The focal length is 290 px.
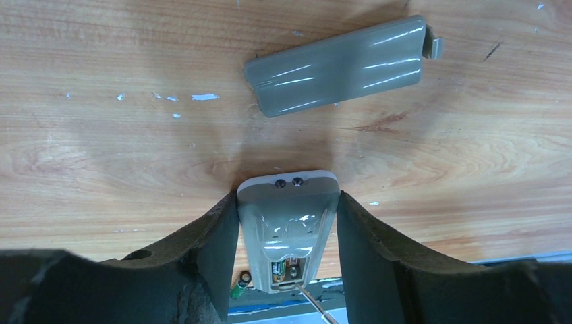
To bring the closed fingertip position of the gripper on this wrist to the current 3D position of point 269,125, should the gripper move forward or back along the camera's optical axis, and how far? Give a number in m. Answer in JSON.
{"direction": "back", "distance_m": 0.033}

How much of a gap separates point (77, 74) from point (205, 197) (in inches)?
3.03

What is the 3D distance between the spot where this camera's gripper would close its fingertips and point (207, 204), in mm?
42

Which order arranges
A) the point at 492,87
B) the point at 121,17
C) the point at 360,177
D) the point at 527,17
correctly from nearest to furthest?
1. the point at 121,17
2. the point at 527,17
3. the point at 492,87
4. the point at 360,177

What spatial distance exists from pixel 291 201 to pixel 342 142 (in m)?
0.035

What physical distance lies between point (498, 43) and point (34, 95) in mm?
156

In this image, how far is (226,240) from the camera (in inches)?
3.36

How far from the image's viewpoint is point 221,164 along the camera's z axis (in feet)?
0.422

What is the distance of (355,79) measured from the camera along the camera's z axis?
9.6 cm

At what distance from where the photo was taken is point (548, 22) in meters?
0.101

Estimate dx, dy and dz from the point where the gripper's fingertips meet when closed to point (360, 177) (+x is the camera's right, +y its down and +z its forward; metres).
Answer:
(0.038, -0.011, 0.006)

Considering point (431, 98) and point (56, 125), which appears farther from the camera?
point (431, 98)

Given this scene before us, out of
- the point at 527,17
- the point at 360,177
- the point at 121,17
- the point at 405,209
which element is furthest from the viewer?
the point at 405,209

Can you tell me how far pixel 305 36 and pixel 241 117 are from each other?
3.8cm

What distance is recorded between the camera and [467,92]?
0.395ft

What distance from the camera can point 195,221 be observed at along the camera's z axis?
0.098 m

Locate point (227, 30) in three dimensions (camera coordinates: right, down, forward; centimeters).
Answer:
(-1.8, -3.9, 8.4)

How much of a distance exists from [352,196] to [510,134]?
0.088 meters

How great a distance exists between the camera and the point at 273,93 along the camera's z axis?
0.327ft

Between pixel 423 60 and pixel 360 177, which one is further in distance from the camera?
pixel 360 177

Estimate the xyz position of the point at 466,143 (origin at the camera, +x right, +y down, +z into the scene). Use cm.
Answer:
(9.0, -1.1, 14.9)

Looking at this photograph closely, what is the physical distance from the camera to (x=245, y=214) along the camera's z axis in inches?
4.27

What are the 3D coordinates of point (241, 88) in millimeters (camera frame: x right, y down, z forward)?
(-17, -26, 100)

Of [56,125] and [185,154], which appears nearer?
[56,125]

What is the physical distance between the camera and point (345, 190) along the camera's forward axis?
16.4 cm

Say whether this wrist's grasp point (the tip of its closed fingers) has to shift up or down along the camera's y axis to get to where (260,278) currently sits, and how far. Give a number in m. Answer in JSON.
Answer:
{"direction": "down", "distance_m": 0.049}

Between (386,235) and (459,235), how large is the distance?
21.1cm
